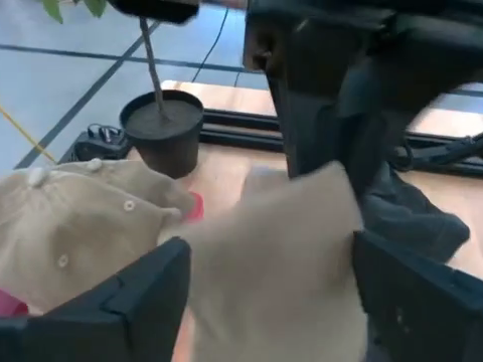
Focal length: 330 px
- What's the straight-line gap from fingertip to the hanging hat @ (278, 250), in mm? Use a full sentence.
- The Euclidean distance from the gripper fingertips to the hanging hat @ (278, 250) is 5 mm.
